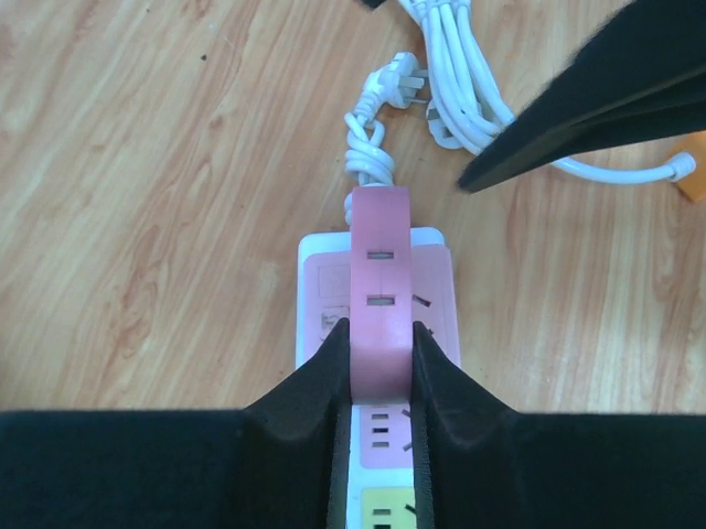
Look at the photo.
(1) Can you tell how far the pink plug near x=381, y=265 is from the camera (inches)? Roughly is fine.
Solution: 5 in
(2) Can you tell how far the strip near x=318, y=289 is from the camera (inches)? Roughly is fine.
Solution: 7 in
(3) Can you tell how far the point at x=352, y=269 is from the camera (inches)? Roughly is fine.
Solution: 5 in
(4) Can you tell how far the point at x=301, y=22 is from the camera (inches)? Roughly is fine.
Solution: 14 in
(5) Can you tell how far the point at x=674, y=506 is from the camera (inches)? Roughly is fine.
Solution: 1 in
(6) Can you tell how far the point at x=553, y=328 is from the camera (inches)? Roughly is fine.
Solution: 10 in
